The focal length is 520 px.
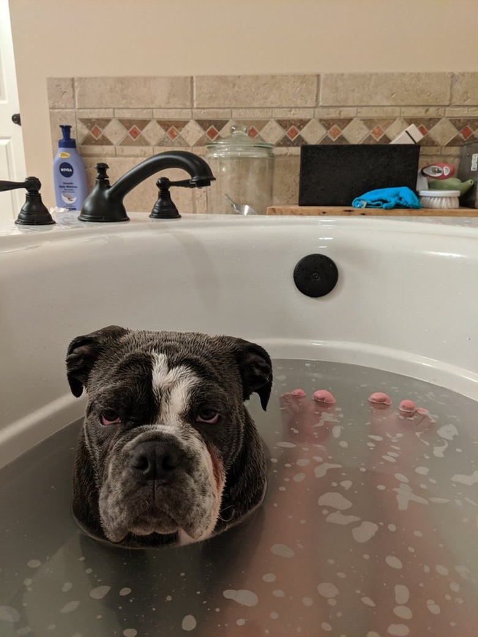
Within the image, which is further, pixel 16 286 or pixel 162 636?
pixel 16 286

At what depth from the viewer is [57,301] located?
0.88 meters

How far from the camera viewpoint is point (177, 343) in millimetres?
623

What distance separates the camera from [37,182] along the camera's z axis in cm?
104

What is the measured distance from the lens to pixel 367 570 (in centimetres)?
62

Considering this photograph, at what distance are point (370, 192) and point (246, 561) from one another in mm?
1069

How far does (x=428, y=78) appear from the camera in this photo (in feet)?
4.85

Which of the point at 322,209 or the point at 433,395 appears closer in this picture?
the point at 433,395

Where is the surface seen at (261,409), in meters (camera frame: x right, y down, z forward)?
(0.04, 0.17, 0.97)

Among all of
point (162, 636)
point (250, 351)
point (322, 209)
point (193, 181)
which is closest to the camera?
point (162, 636)

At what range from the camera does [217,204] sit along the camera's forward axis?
1.56 m

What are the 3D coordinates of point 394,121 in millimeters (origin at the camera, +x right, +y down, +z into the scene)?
(455, -575, 1522)

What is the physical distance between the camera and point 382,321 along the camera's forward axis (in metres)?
1.13

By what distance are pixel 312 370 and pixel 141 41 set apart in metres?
1.12

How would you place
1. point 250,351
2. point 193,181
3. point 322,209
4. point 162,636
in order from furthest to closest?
1. point 322,209
2. point 193,181
3. point 250,351
4. point 162,636

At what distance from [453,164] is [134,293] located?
3.49 feet

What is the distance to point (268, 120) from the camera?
1555mm

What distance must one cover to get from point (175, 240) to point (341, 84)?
0.80m

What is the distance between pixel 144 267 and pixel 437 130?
3.29 ft

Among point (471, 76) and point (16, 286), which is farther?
point (471, 76)

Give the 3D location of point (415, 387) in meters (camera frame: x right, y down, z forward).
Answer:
(0.36, 0.14, 1.07)

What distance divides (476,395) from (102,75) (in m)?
1.37

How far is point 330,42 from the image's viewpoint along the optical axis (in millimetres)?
1489
